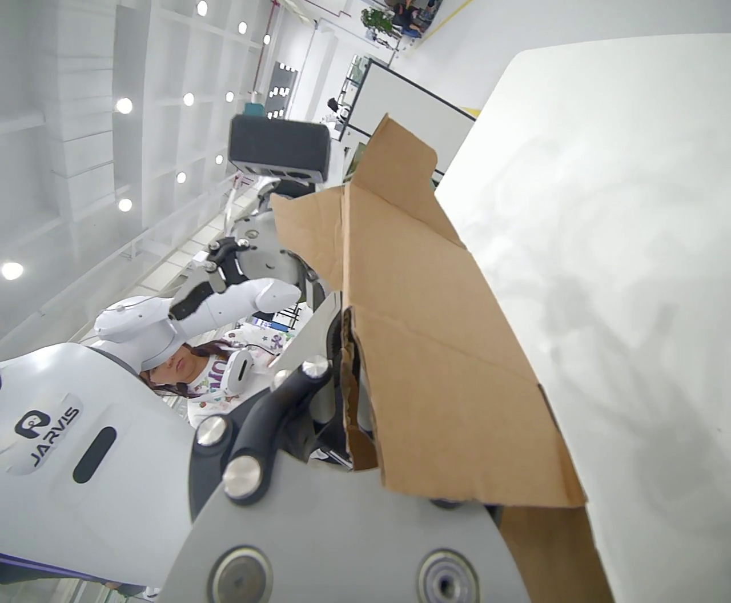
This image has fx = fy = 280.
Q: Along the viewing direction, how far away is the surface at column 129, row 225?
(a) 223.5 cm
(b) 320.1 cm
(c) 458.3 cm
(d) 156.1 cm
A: c
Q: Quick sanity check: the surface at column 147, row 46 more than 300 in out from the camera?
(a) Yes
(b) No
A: b
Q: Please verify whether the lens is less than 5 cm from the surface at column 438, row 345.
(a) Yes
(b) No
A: b
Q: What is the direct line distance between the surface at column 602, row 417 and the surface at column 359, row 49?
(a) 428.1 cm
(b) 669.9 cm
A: b
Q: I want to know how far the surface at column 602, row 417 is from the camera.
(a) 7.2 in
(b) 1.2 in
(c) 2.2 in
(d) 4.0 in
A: a
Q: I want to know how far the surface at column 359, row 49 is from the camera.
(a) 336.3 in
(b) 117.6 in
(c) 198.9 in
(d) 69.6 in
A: c
